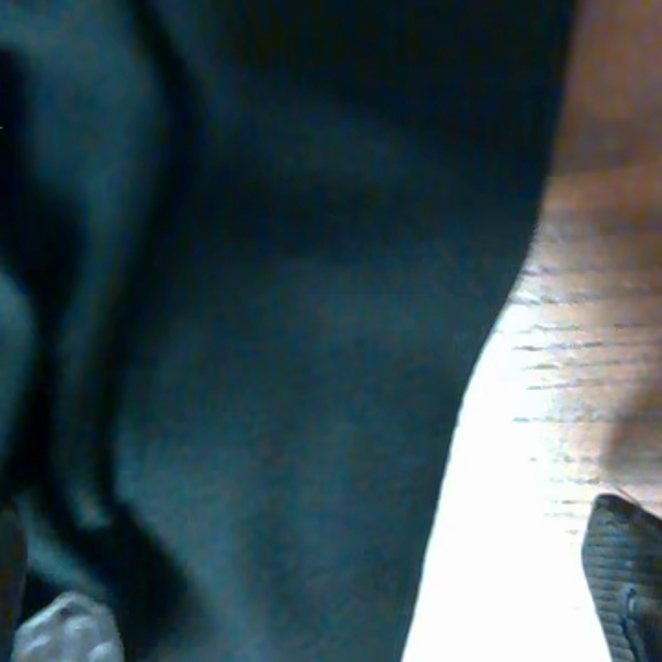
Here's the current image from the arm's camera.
the garment at (372, 118) distance (gripper tips):
6.7 cm
